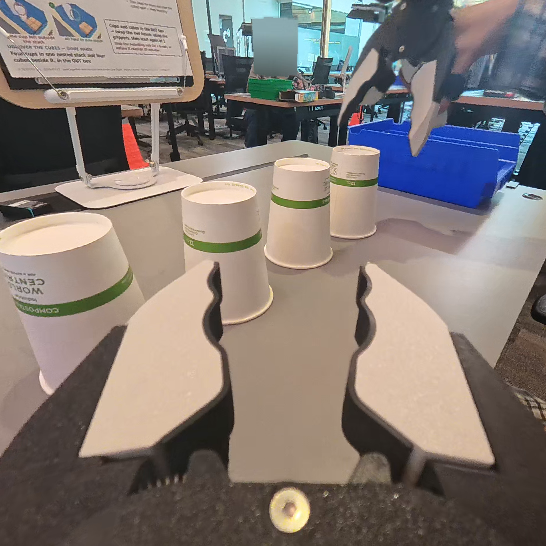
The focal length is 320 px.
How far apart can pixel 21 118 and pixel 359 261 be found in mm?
1235

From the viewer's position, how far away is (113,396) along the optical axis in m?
0.071

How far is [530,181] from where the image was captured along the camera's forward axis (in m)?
2.142

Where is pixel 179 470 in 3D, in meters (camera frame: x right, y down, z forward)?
(-0.019, 0.041, 0.066)

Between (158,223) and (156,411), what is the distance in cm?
46.4

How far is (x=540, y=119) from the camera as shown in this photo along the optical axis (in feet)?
4.753

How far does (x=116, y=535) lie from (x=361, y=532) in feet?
0.115

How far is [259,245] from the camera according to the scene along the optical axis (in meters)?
0.293

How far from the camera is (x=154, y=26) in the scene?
557 millimetres

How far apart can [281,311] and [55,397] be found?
0.253 meters

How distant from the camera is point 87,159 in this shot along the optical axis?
4.385 feet

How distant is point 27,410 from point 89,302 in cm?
9.5

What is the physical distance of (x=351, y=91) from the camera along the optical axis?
0.425 meters

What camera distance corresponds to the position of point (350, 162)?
413 millimetres

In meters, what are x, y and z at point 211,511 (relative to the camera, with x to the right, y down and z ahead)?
(-0.009, 0.036, 0.048)

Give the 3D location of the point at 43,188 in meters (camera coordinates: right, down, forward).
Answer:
(-0.418, -0.152, 0.629)

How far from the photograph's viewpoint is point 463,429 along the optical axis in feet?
0.202

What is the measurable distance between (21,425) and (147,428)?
0.219 m
